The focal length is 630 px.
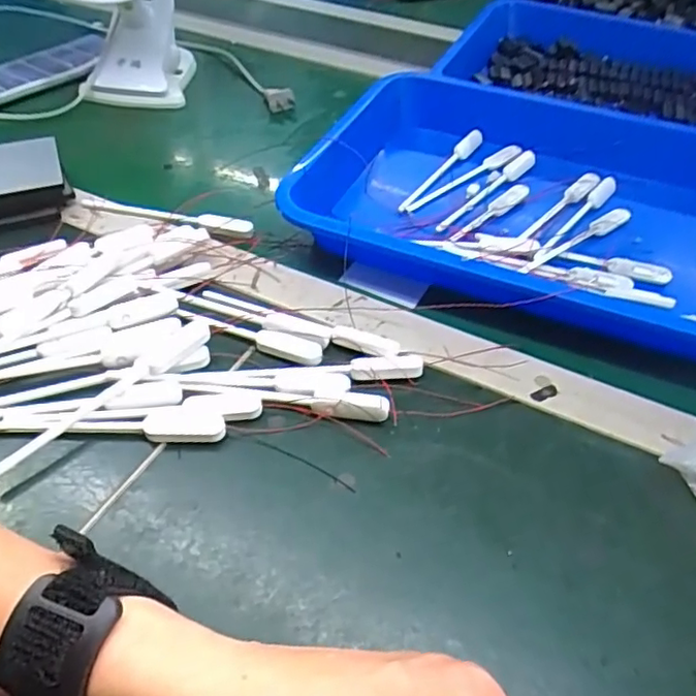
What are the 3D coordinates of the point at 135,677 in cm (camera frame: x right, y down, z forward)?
(-5.8, 9.1, 17.4)

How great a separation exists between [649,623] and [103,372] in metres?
0.323

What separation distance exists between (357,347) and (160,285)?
0.463 ft

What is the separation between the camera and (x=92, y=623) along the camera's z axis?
18.5 centimetres

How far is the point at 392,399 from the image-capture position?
371 millimetres

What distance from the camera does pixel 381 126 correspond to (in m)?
0.583

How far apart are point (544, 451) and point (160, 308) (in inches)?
10.15

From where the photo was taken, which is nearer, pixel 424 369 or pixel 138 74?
pixel 424 369

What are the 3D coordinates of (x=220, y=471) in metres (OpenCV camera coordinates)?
(-0.071, 0.068, 0.349)

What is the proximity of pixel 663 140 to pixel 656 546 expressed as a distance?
39.5 centimetres

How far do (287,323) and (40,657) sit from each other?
26.0 centimetres

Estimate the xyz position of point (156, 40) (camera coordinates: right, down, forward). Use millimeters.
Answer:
(-196, -314, 644)

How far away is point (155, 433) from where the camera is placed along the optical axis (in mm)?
357

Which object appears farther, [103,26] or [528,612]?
[103,26]

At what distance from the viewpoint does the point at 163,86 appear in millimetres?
645

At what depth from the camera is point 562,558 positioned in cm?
31.5

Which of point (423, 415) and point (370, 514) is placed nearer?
point (370, 514)

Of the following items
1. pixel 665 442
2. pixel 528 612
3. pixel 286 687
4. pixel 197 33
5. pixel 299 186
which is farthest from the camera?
pixel 197 33

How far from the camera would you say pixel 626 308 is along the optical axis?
0.404 meters

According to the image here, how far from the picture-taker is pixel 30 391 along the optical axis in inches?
14.62

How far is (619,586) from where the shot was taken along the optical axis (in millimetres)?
307

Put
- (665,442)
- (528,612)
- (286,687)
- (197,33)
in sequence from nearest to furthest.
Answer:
1. (286,687)
2. (528,612)
3. (665,442)
4. (197,33)

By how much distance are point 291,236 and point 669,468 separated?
30.5cm
